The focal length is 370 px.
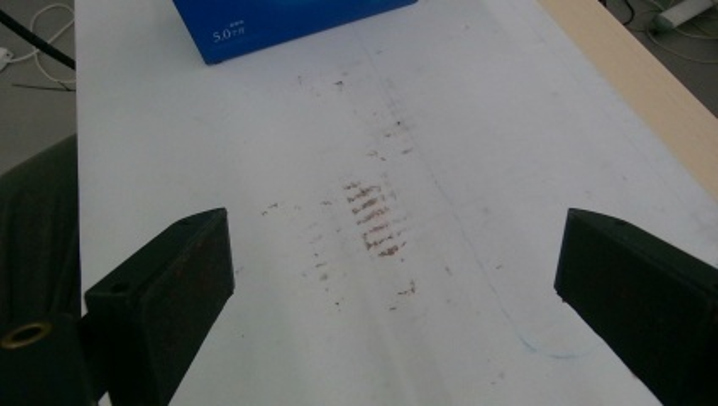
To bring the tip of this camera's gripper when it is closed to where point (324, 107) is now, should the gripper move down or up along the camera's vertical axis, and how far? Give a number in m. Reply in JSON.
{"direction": "up", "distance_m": 0.101}

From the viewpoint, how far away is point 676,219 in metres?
0.295

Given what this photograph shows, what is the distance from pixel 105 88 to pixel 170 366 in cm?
41.0

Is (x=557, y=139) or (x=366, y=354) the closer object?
(x=366, y=354)

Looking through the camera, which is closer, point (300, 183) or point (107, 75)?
point (300, 183)

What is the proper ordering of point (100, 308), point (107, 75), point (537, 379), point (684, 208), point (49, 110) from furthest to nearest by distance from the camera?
1. point (49, 110)
2. point (107, 75)
3. point (684, 208)
4. point (537, 379)
5. point (100, 308)

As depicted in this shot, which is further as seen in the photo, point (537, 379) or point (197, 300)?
point (537, 379)

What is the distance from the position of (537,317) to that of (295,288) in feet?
0.590

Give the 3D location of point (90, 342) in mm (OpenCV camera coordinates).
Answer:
(-45, 24, 62)

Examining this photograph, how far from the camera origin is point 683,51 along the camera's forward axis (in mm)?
1259

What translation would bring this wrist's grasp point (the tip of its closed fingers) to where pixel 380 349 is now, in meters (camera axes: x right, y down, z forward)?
(0.007, 0.095, 0.147)

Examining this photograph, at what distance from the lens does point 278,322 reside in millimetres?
270

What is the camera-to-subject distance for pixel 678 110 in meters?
0.359

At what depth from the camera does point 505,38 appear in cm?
38.6

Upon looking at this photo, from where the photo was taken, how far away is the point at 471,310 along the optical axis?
269 mm

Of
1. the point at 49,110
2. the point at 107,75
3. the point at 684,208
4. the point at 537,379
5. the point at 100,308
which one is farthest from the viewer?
the point at 49,110

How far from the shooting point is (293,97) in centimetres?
36.1

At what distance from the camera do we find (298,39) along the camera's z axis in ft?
1.296

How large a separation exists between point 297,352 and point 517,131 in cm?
26.7

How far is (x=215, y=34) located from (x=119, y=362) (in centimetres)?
36.4

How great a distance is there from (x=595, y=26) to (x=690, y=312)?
1.503ft

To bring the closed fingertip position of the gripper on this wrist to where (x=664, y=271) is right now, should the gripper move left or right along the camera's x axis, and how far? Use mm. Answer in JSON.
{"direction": "right", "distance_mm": 47}

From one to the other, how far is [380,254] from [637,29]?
5.139ft

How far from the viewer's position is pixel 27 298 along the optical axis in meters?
0.392

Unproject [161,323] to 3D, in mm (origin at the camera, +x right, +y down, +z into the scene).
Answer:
(-35, 22, 65)

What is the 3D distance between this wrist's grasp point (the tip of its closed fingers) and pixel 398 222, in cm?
19.0

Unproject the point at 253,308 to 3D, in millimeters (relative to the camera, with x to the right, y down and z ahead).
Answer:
(-78, 79, 275)
